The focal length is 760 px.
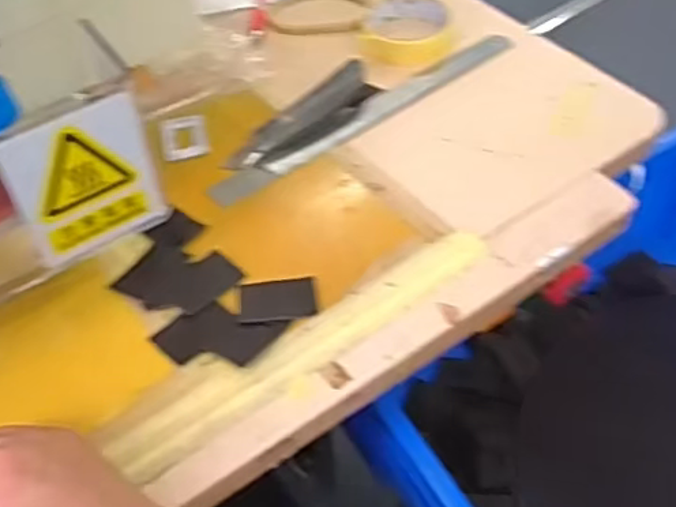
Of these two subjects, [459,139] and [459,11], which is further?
[459,11]

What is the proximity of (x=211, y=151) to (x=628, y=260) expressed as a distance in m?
0.510

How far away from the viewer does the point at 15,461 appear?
37.8cm

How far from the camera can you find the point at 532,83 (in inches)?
26.49

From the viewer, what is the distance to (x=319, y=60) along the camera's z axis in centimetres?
70.0

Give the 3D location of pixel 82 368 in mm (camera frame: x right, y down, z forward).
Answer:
(-166, 75, 488)

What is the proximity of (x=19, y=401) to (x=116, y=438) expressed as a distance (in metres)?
0.073

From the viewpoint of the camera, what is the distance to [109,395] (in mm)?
474

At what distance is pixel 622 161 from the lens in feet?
2.055

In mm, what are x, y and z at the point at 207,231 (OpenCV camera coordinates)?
(-98, -17, 568)

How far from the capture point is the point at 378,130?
0.643 metres

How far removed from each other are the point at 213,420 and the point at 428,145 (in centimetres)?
29.6

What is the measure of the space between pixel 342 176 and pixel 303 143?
50mm

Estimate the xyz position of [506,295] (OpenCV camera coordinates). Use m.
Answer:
(0.118, 0.029, 0.536)

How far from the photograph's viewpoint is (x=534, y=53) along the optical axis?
0.698 metres

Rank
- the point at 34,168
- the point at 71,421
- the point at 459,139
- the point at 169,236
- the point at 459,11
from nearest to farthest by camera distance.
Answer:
the point at 34,168 → the point at 71,421 → the point at 169,236 → the point at 459,139 → the point at 459,11

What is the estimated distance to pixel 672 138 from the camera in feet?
2.681

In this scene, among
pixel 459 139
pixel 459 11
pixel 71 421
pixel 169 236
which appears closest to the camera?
pixel 71 421

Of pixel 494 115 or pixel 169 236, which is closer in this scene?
pixel 169 236

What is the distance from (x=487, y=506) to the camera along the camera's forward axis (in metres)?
0.682

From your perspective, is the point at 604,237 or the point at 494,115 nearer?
the point at 604,237

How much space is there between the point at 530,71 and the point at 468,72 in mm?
55

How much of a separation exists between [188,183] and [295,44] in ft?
0.657
